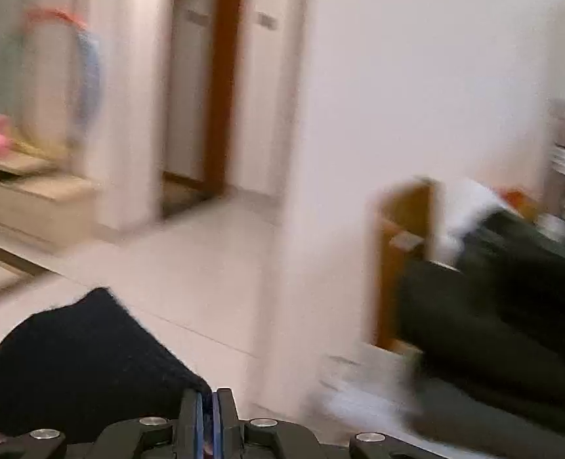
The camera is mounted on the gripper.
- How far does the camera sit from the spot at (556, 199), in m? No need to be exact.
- 0.76 m
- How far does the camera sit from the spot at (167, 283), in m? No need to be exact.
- 2.20 m
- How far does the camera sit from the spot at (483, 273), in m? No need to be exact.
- 0.46 m
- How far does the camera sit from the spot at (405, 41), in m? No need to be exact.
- 1.01 m
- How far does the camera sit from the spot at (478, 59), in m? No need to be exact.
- 0.95 m
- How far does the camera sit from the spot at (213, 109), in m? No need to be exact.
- 3.42 m
